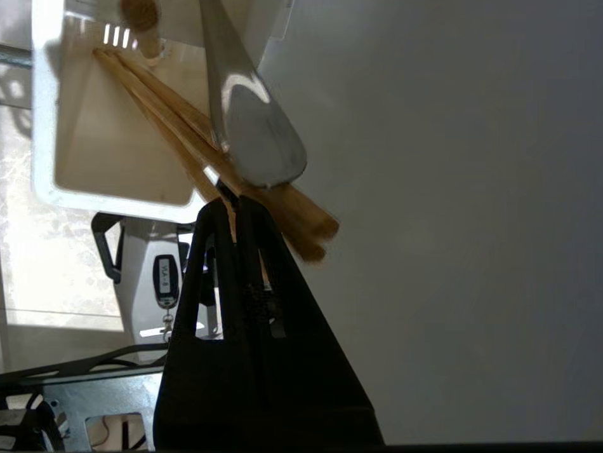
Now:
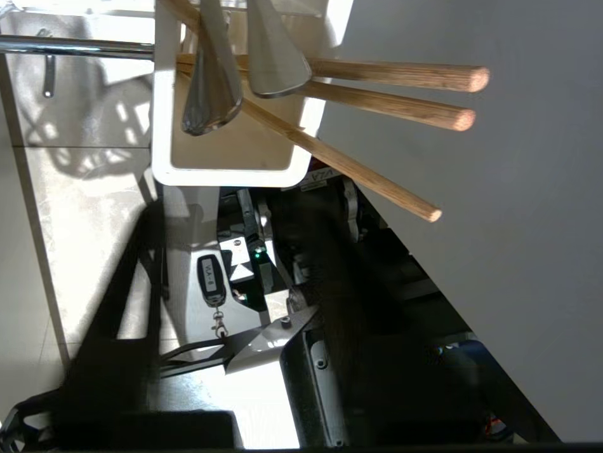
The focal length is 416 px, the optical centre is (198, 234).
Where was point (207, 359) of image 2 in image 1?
[150, 365]
